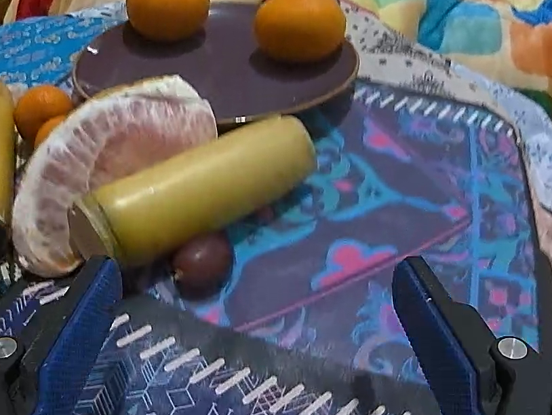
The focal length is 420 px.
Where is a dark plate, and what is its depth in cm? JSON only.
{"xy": [223, 63], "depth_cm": 30.2}
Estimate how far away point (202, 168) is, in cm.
17.1
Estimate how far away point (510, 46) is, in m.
0.455
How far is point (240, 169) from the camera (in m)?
0.177
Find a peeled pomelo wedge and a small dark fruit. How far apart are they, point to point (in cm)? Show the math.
Peeled pomelo wedge: at (132, 128), depth ≈ 18.4 cm
Small dark fruit: at (204, 259), depth ≈ 16.0 cm
Difference in the image plane ≈ 6.4 cm
Depth difference = 18.4 - 16.0 = 2.4 cm
Straight-line distance = √(difference in the image plane² + depth difference²) = √(6.4² + 2.4²) = 6.8 cm
